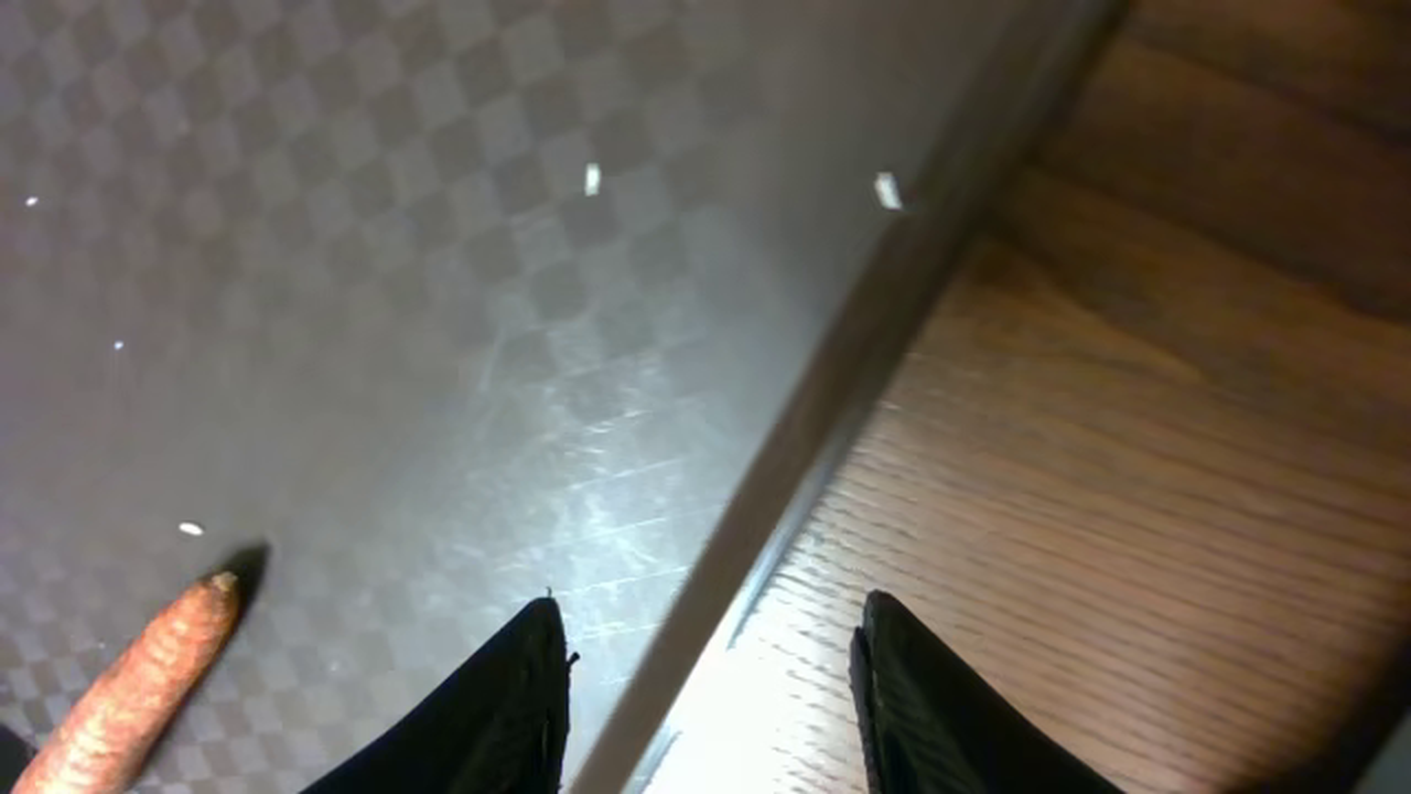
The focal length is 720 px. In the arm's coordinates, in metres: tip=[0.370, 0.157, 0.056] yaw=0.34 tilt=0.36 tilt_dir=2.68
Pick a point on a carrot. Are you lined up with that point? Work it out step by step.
Carrot: pixel (91, 759)
Spot straight below the gripper: (775, 504)
Error right in the picture ≈ -0.198 m
Error up in the picture ≈ -0.092 m
Picture right, in the arm's axes = (cos(yaw), sin(yaw)) = (cos(0.34), sin(0.34)) = (0.943, 0.333)
Picture up, in the arm's axes = (-sin(yaw), cos(yaw)) = (-0.333, 0.943)
Move = error right * picture right + error up * picture up = -0.198 * (0.943, 0.333) + (-0.092) * (-0.333, 0.943) = (-0.156, -0.153) m
Target = tip + move = (0.370, 0.157) + (-0.156, -0.153) = (0.214, 0.004) m
Distance to move = sqrt((-0.156)^2 + (-0.153)^2) = 0.219 m
Lined up (within 0.02 m)? 0.219 >= 0.02, so no
